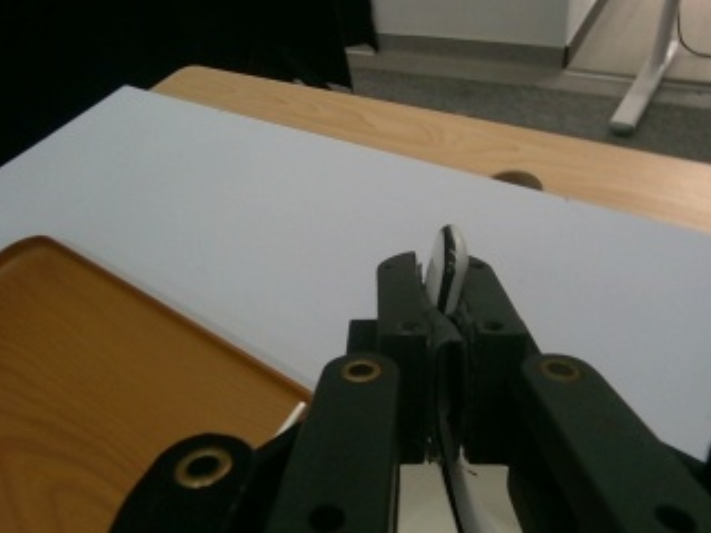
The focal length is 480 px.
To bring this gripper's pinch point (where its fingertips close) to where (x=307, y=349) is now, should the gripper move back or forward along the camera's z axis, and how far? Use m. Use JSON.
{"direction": "forward", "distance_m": 0.211}

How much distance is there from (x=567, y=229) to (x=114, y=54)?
1126 mm

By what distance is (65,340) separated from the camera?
1.227 ft

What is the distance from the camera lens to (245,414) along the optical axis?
297 mm

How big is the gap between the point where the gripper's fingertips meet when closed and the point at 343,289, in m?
0.239

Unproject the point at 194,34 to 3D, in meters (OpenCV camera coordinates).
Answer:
(-0.393, -0.571, 1.212)

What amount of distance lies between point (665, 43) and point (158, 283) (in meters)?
1.666

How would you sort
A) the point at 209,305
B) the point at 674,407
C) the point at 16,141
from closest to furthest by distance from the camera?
the point at 674,407, the point at 209,305, the point at 16,141

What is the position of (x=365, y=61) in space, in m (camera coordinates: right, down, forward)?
(0.045, -0.845, 1.981)

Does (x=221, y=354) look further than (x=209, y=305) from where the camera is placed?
No

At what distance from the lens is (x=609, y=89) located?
1.502 meters

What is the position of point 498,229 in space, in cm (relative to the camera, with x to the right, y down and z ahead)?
(10.7, -2.7, 35.3)

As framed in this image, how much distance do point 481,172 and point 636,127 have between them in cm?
123.2

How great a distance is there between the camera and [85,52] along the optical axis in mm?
1074

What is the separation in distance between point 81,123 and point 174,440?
48.3 centimetres

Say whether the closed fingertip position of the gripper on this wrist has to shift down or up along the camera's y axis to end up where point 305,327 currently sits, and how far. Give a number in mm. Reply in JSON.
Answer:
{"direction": "down", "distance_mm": 35}

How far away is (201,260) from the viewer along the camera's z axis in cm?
40.2

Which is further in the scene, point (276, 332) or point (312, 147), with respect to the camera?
point (312, 147)

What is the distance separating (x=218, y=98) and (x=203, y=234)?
0.279 m

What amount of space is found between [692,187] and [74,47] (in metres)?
1.173

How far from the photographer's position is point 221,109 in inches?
23.85

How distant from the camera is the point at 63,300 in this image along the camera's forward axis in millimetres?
405

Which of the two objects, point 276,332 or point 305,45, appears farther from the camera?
point 305,45

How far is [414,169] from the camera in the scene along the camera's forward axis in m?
0.419

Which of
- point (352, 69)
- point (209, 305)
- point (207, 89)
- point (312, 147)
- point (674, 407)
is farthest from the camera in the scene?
point (352, 69)

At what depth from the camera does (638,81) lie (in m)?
1.438

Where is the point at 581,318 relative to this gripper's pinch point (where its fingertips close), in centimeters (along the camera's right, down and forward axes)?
(12.3, 2.6, 17.9)
